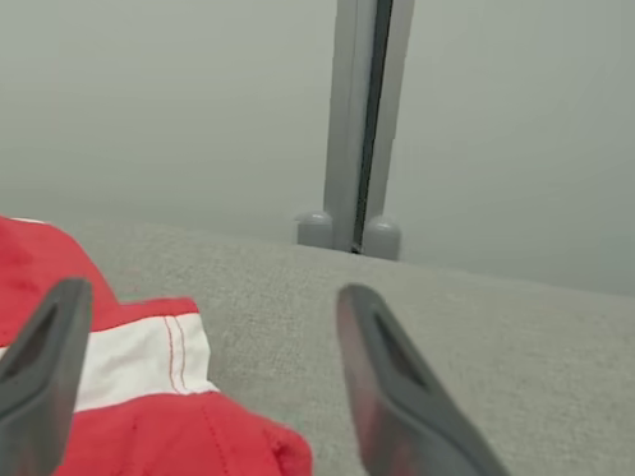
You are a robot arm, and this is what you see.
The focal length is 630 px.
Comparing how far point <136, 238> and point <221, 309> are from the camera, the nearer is point <221, 309>.
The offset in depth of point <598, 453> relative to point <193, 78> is -15.1 inches.
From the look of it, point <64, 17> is 25.2 inches from the camera.
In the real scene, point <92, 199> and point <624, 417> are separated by 24.8 inches, point to point.
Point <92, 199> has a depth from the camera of 29.3 inches.
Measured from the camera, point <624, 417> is 11.0 inches away.
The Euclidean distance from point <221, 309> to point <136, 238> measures 4.2 inches.
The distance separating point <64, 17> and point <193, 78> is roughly 6.1 inches.
